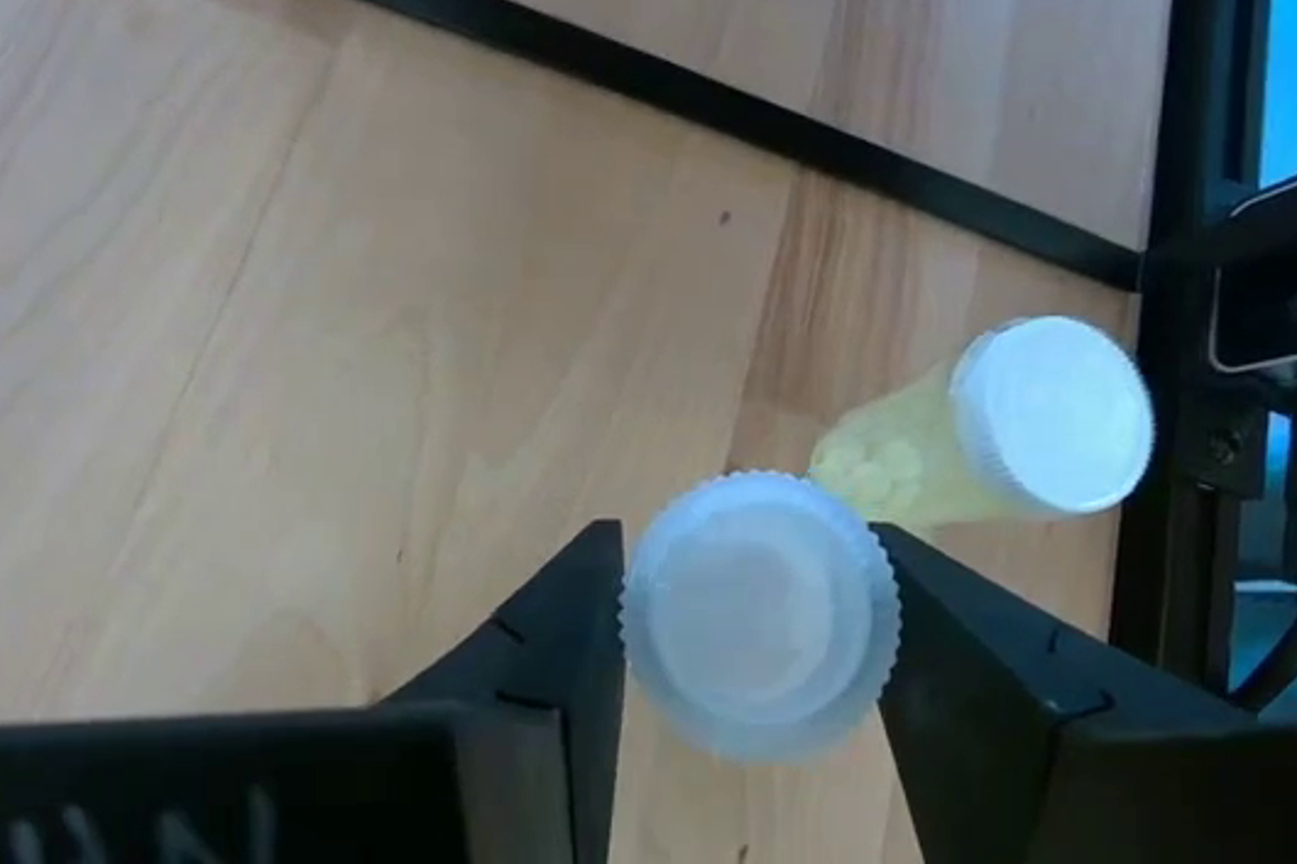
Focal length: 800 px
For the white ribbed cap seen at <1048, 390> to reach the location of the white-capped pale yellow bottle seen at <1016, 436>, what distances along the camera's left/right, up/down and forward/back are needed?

0.005 m to the left, 0.006 m down, 0.002 m back

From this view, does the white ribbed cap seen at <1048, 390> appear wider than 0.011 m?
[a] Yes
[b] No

a

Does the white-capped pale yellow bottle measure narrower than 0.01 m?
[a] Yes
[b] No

b

